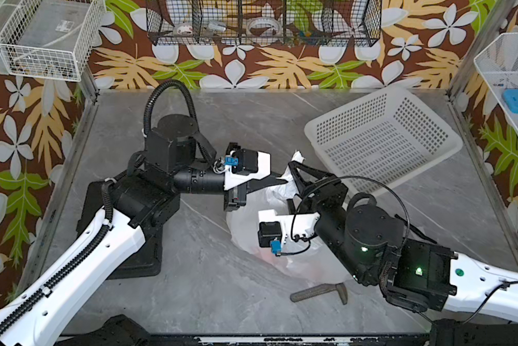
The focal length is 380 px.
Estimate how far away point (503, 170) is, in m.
1.033
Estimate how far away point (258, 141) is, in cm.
110.0
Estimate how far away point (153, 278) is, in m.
0.863
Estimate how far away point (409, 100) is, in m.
1.082
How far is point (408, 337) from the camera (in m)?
0.793
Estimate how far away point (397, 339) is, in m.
0.779
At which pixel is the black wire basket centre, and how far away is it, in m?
(215, 2), 1.009 m
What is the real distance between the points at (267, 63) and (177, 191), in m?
0.723
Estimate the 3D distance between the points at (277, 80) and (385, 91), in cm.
34.0
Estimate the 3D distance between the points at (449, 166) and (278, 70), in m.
0.574
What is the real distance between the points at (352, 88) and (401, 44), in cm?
21.5
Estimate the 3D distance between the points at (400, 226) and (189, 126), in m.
0.308
